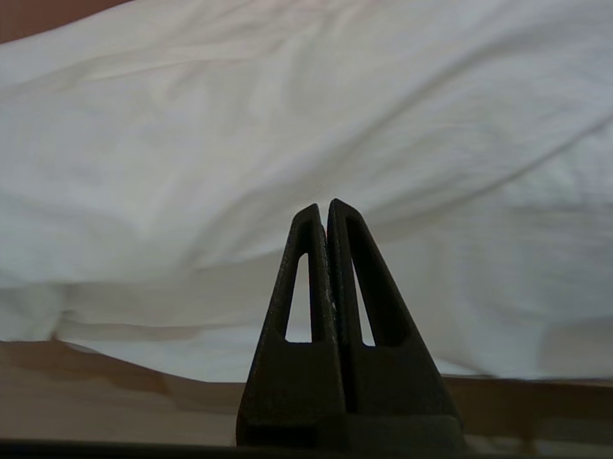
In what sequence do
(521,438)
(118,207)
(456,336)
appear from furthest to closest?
(521,438) → (456,336) → (118,207)

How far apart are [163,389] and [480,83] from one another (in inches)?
29.81

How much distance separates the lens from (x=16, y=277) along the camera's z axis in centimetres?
32.6

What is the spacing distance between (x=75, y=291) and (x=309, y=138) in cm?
36.2

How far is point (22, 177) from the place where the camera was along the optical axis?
316 millimetres

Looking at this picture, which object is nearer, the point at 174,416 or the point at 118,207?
the point at 118,207

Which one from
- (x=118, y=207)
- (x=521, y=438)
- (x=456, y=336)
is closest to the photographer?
(x=118, y=207)

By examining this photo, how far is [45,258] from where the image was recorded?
12.48 inches

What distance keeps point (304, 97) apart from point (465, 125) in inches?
5.13

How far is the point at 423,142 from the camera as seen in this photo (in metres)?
0.332

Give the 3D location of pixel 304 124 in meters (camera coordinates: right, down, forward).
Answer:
(-0.002, -0.080, 0.318)

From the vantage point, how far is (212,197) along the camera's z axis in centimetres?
30.9

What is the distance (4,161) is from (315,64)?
0.264 meters

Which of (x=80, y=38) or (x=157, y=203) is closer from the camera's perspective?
(x=157, y=203)

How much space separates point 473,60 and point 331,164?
139 millimetres

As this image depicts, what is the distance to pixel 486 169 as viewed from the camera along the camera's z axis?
351 mm

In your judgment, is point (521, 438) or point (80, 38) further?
point (521, 438)

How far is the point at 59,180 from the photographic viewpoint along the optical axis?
314 mm

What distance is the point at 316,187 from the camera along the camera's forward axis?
1.061ft

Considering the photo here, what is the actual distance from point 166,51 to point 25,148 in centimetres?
16.3

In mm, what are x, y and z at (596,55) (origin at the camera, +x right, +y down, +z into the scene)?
(243, -146, 358)

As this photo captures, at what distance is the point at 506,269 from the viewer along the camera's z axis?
1.317 ft

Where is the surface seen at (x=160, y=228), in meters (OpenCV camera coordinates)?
(-0.110, -0.001, 0.308)
